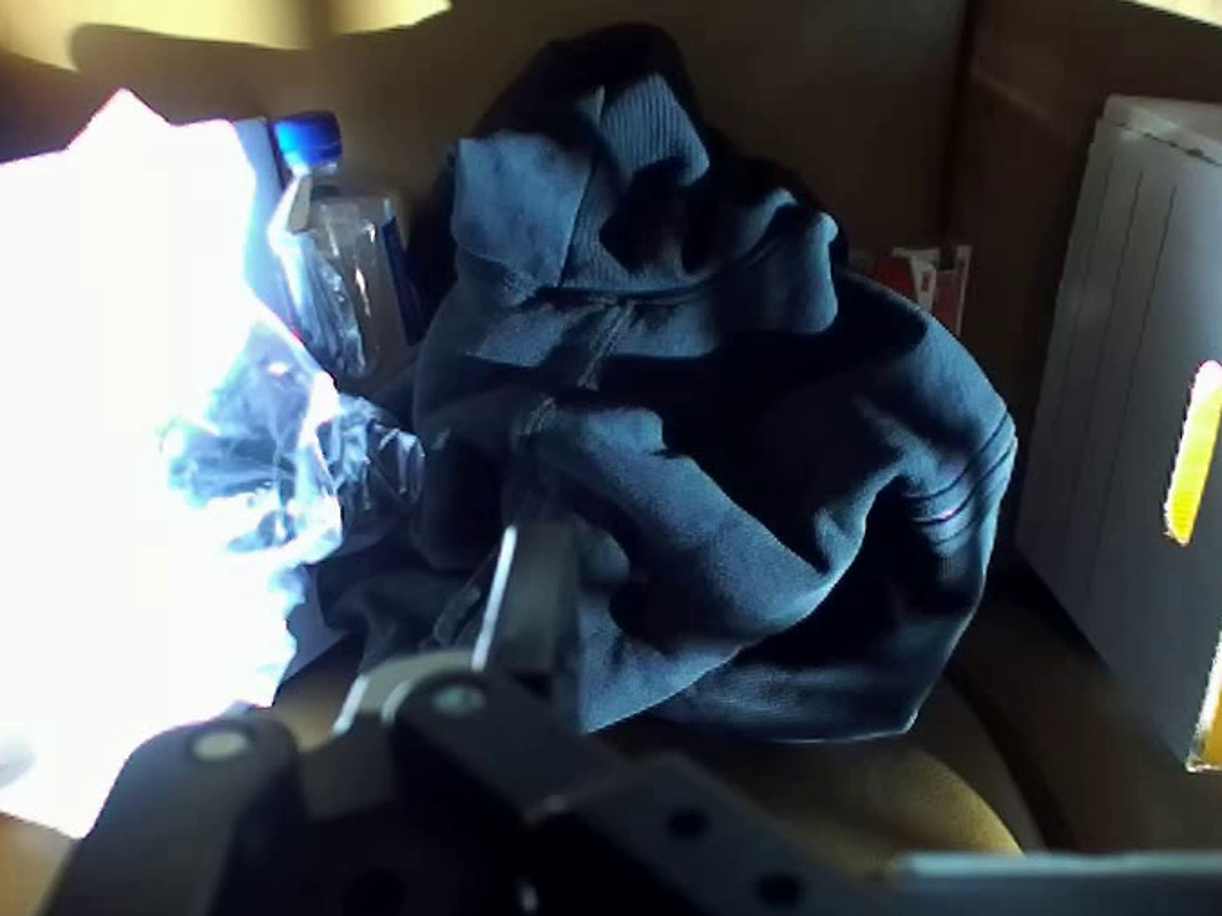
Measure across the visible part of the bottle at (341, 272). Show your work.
True size ≈ 14.6 cm
Edges: (325, 112), (354, 387)
Apparent size = √((354 − 325)² + (387 − 112)²) = 277 px
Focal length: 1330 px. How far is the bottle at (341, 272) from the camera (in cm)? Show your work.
Distance = focal length × true size / apparent size = 1330 × 14.6 / 277 = 70.1 cm
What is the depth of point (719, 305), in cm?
67.8
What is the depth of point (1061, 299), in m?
0.89
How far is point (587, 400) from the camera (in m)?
0.66
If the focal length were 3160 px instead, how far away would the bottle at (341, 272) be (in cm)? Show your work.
Distance = focal length × true size / apparent size = 3160 × 14.6 / 277 = 166.6 cm
